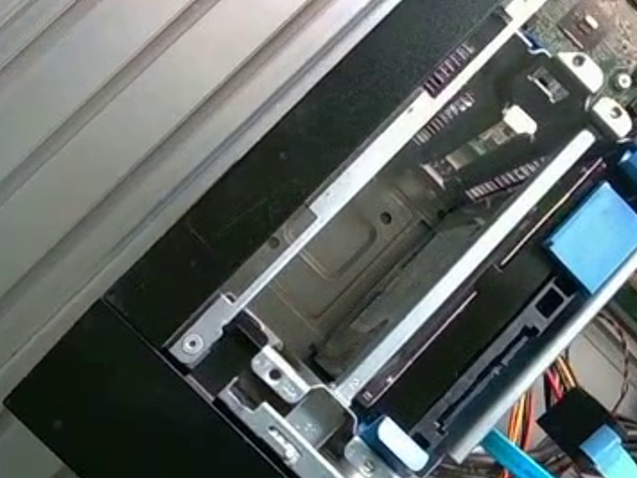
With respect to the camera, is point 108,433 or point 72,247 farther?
point 72,247

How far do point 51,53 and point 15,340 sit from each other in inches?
5.57

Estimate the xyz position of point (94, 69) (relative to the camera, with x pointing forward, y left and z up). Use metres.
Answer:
(0.350, 0.111, 0.084)

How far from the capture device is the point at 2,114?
0.34 metres

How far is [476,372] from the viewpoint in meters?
0.20

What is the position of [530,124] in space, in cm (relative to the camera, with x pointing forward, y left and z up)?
(23.8, -7.0, 3.8)

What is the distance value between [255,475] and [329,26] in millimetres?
254

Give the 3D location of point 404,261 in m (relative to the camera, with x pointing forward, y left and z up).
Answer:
(0.348, -0.042, -0.011)

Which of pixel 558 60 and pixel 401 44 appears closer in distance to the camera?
pixel 401 44

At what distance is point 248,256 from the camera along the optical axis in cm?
17.7

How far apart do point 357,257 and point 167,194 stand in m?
0.10

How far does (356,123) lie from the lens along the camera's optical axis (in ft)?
0.60

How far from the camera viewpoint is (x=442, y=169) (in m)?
0.34

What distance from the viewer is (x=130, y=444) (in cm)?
17.0

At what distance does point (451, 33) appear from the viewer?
0.610 feet

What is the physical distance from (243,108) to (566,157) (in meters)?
0.19

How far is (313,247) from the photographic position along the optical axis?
35.0cm

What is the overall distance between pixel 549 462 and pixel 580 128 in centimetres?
15.2

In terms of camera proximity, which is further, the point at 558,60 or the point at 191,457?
the point at 558,60

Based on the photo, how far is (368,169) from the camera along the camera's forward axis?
188 millimetres

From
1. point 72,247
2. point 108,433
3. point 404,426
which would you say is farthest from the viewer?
point 72,247

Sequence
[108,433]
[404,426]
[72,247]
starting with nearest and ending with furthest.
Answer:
[108,433] < [404,426] < [72,247]

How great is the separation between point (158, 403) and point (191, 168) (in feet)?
0.65
